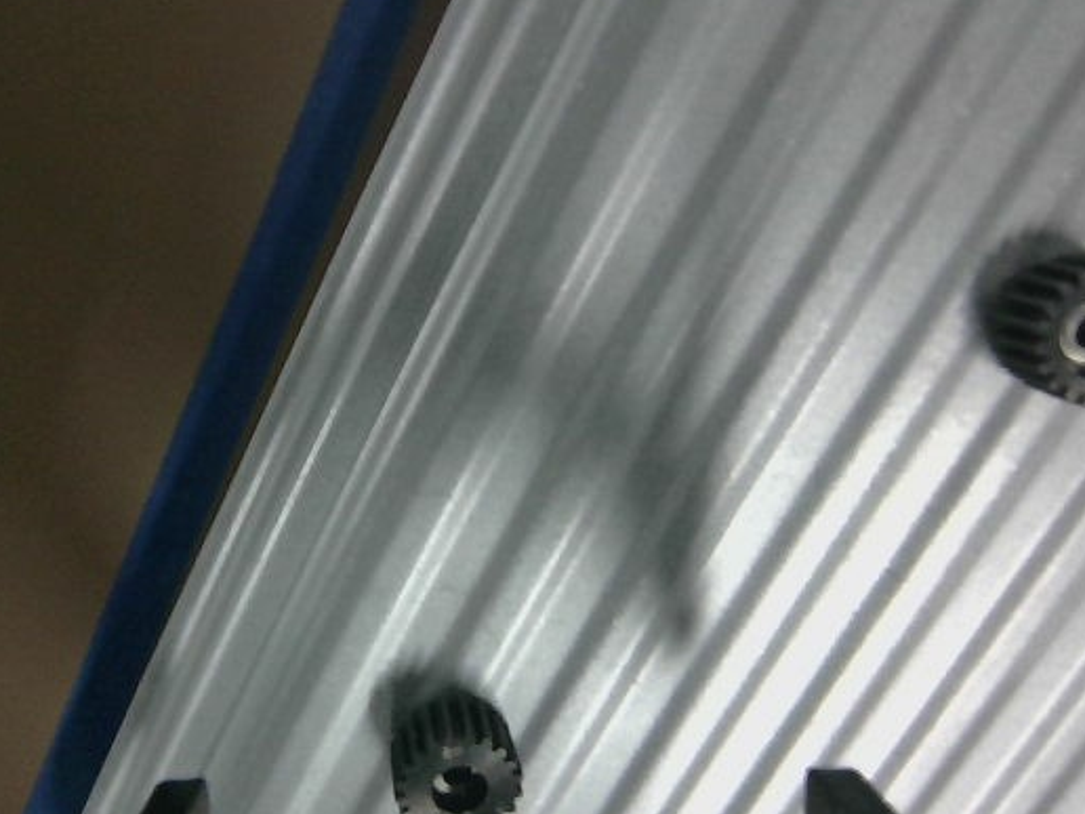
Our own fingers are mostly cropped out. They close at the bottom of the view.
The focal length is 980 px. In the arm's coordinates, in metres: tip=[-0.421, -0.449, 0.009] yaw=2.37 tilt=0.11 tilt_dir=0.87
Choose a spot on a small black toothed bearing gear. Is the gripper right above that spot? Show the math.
Small black toothed bearing gear: at (1043, 308)
Going straight down, the gripper lands at: (500, 790)
Offset right in the picture ~ 0.079 m
Offset up in the picture ~ 0.078 m
Picture right, in the arm's axes = (cos(yaw), sin(yaw)) = (cos(2.37), sin(2.37)) = (-0.717, 0.697)
Picture up, in the arm's axes = (-sin(yaw), cos(yaw)) = (-0.697, -0.717)
Move = offset right * picture right + offset up * picture up = 0.079 * (-0.717, 0.697) + 0.078 * (-0.697, -0.717) = (-0.111, -0.001) m
Goal = tip + move = (-0.421, -0.449) + (-0.111, -0.001) = (-0.532, -0.450) m
Length of the move = sqrt((-0.111)**2 + (-0.001)**2) = 0.111 m
Lined up (within 0.02 m)? 0.111 >= 0.02, so no
